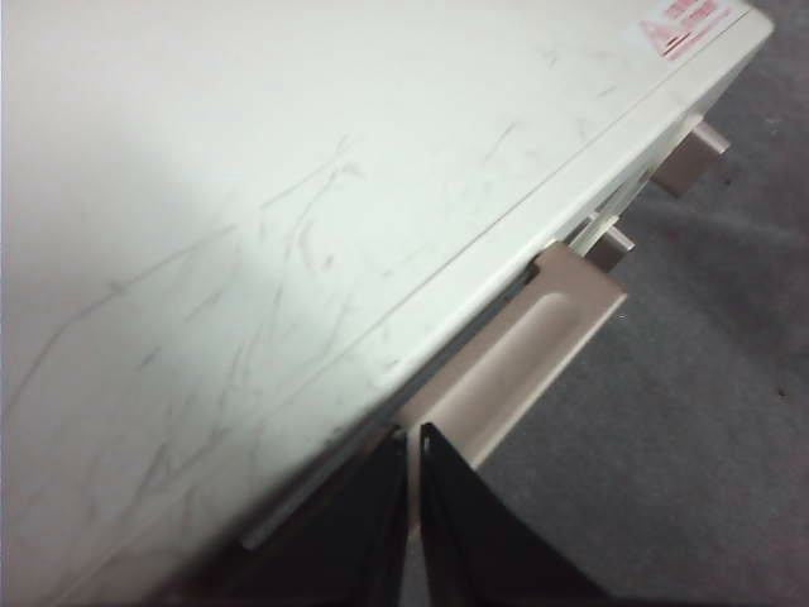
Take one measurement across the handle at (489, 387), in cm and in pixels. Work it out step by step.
True span: about 2.3 cm
Edges: (455, 356), (522, 416)
Span in the image = sqrt((522 - 455)^2 + (416 - 356)^2) = 90 px
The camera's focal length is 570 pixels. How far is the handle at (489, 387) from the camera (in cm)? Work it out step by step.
Distance = focal length * true span / span in the image = 570 * 2.3 / 90 = 14.6 cm
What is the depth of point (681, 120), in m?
0.204
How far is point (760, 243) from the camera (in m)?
0.452
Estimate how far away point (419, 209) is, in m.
0.152
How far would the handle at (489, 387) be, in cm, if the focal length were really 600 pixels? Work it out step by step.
Distance = focal length * true span / span in the image = 600 * 2.3 / 90 = 15.3 cm
